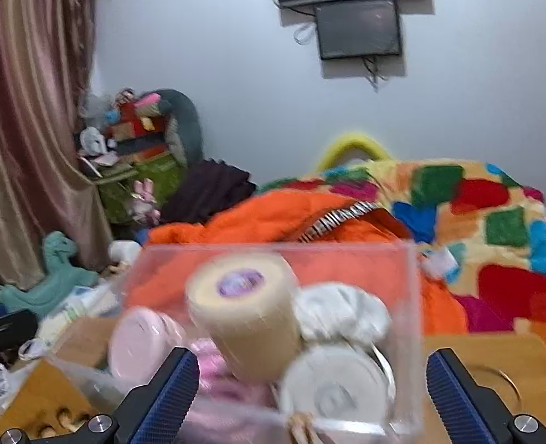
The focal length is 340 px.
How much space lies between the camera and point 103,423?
0.218 feet

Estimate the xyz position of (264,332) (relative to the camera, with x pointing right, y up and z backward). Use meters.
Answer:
(-0.005, -0.060, -0.180)

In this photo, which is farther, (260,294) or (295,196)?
(295,196)

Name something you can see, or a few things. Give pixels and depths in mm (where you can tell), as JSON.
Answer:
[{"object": "clear bin", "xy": [375, 340]}, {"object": "cream tub", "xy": [244, 312], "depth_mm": 176}]

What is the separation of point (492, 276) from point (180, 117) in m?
1.756

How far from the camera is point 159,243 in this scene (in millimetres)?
534

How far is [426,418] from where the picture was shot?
18.8 cm

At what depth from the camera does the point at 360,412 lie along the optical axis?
16.3cm

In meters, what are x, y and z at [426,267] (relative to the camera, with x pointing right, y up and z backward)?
(0.202, -0.057, -0.416)

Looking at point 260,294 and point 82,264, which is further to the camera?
point 82,264

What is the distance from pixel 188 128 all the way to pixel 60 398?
1755mm

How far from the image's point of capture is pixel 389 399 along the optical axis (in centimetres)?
16.5

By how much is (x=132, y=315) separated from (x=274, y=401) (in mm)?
112

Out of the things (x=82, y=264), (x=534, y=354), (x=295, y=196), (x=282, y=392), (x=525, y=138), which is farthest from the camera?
(x=82, y=264)

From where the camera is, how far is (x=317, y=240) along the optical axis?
43.0 centimetres

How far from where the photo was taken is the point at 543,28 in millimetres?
1077

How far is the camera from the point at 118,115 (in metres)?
1.708

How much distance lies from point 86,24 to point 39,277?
5.281 ft
